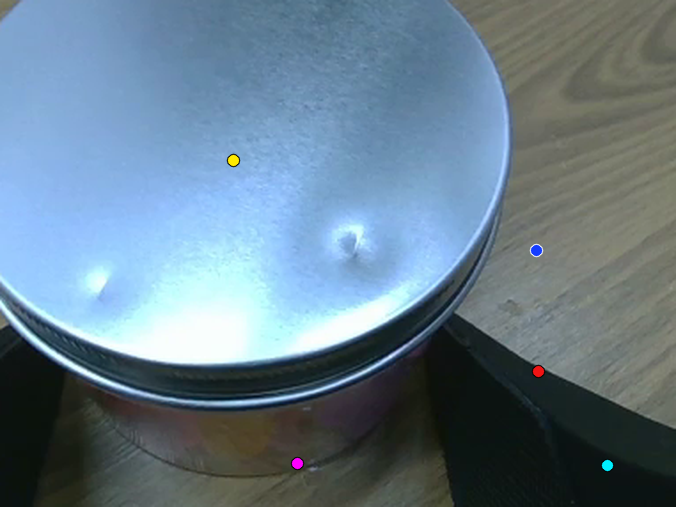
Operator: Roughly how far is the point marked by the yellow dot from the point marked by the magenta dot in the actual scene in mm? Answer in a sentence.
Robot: The estimated distance from the point marked by the magenta dot to the point marked by the yellow dot is 66 millimetres.
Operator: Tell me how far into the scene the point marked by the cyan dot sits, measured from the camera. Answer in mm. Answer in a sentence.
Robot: The estimated depth of the point marked by the cyan dot from the camera is 73 millimetres.
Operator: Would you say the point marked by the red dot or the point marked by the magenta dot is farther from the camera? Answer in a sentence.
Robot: Out of the point marked by the red dot and the point marked by the magenta dot, the one further from the camera is the point marked by the magenta dot.
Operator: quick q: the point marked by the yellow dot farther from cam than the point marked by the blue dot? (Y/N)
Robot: N
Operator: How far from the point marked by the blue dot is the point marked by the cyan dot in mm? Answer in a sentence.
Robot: The direct distance between the point marked by the cyan dot and the point marked by the blue dot works out to 102 millimetres.
